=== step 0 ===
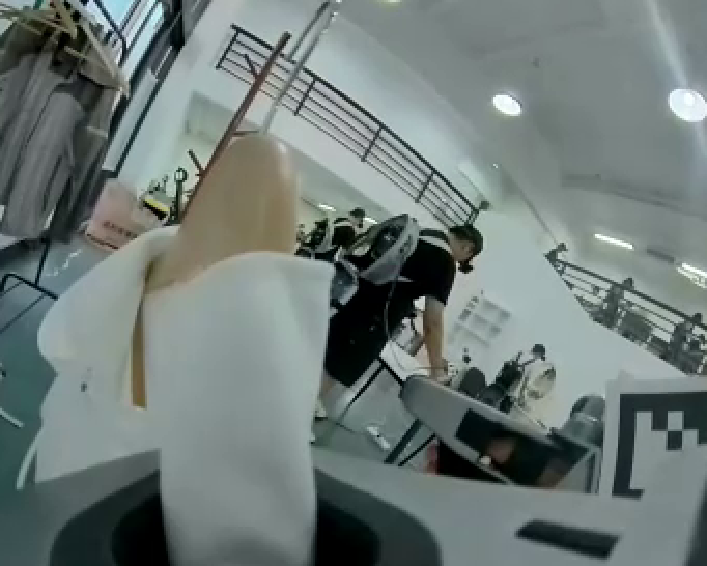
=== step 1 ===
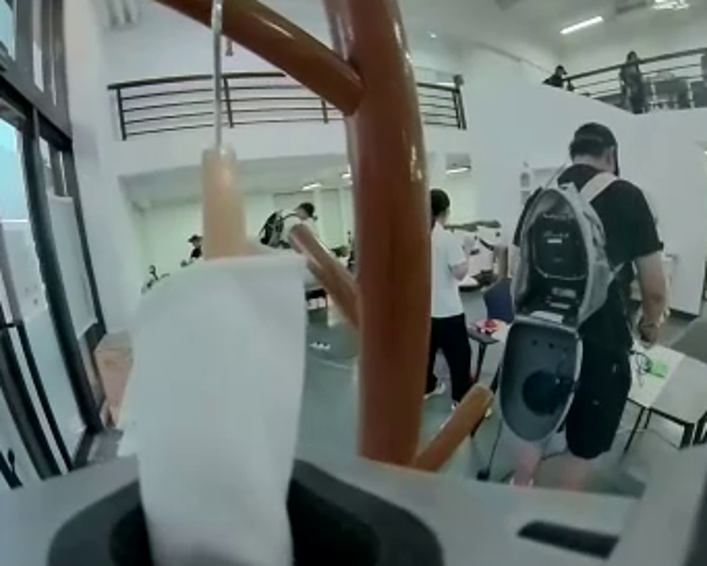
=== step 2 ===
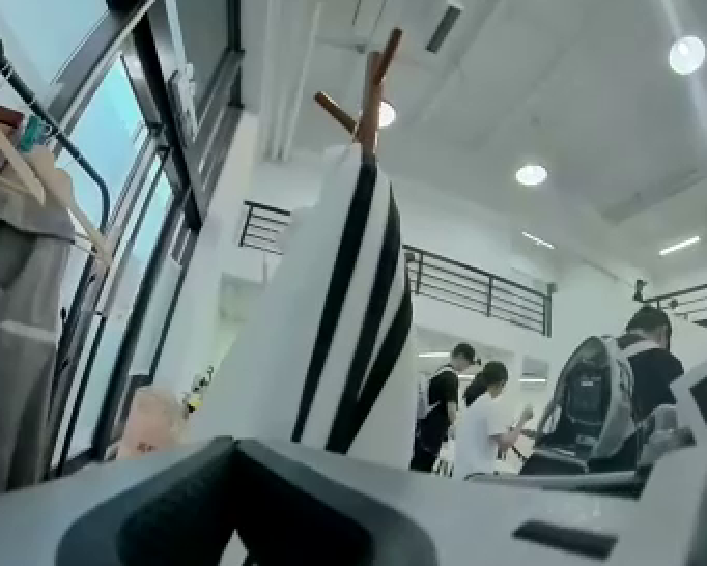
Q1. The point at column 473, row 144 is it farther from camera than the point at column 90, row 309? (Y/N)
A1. Y.

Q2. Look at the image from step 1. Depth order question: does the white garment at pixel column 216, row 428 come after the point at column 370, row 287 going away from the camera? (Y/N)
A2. N.

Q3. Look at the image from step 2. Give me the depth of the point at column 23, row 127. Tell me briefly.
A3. It's roughly 0.28 m from the lens.

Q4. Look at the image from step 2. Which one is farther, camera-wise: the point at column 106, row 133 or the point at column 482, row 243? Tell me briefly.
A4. I think the point at column 482, row 243.

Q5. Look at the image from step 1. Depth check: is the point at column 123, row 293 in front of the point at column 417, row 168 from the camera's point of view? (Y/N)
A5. N.

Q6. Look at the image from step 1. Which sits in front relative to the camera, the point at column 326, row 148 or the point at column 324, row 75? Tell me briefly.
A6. The point at column 324, row 75 is the nearer one.

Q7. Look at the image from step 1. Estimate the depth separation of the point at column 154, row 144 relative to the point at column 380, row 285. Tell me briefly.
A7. About 3.24 m.

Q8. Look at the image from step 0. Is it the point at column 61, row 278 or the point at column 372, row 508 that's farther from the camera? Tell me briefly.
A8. The point at column 61, row 278, it's more distant.

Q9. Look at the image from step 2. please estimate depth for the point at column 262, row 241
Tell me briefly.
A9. Estimated at 4.79 m.

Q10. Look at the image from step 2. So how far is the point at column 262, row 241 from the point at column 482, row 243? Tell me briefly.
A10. Around 4.07 m, point to point.

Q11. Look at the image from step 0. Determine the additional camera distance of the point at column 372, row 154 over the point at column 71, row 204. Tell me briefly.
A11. The gap is 5.12 m.

